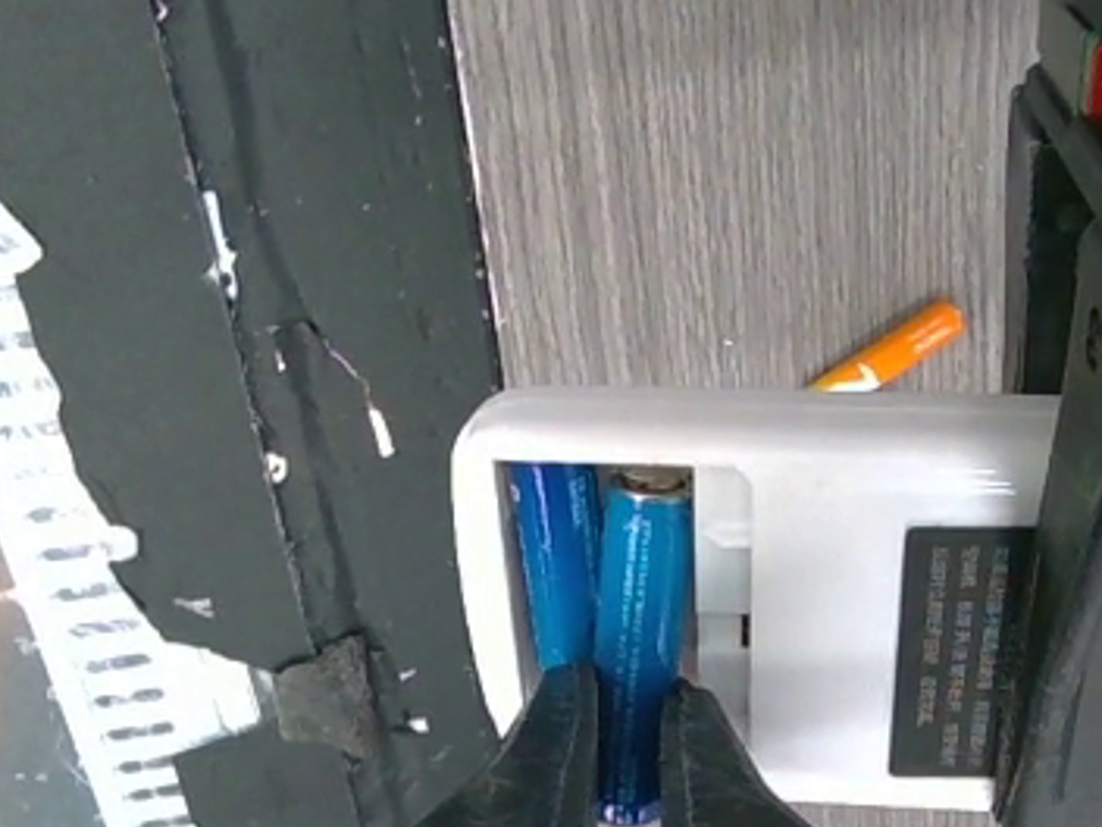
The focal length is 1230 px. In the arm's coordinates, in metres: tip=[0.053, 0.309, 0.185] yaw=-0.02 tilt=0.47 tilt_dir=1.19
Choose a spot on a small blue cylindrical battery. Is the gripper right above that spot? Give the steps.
Small blue cylindrical battery: pixel (652, 549)
Where the gripper would land: (520, 328)
Error right in the image ≈ 0.002 m
Error up in the image ≈ 0.023 m (measured in the arm's xy plane; from this camera angle, the point appears below the landing spot)
Image right, in the arm's axes = (cos(yaw), sin(yaw)) = (cos(-0.02), sin(-0.02)) = (1.000, -0.020)
Image up, in the arm's axes = (-sin(yaw), cos(yaw)) = (0.020, 1.000)
Move = error right × image right + error up × image up = 0.002 × (1.000, -0.020) + 0.023 × (0.020, 1.000) = (0.002, 0.023) m
Target = tip + move = (0.053, 0.309) + (0.002, 0.023) = (0.055, 0.332) m
Length of the move = √(0.002² + 0.023²) = 0.023 m
Lined up (within 0.02 m)? 0.023 ≥ 0.02, so no
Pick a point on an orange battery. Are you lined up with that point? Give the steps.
Orange battery: pixel (937, 327)
Where the gripper would land: (520, 328)
Error right in the image ≈ 0.105 m
Error up in the image ≈ -0.002 m
Image right, in the arm's axes = (cos(yaw), sin(yaw)) = (cos(-0.02), sin(-0.02)) = (1.000, -0.020)
Image up, in the arm's axes = (-sin(yaw), cos(yaw)) = (0.020, 1.000)
Move = error right × image right + error up × image up = 0.105 × (1.000, -0.020) + (-0.002) × (0.020, 1.000) = (0.105, -0.004) m
Target = tip + move = (0.053, 0.309) + (0.105, -0.004) = (0.158, 0.305) m
Length of the move = √(0.105² + (-0.004)²) = 0.105 m
Lined up (within 0.02 m)? 0.105 ≥ 0.02, so no
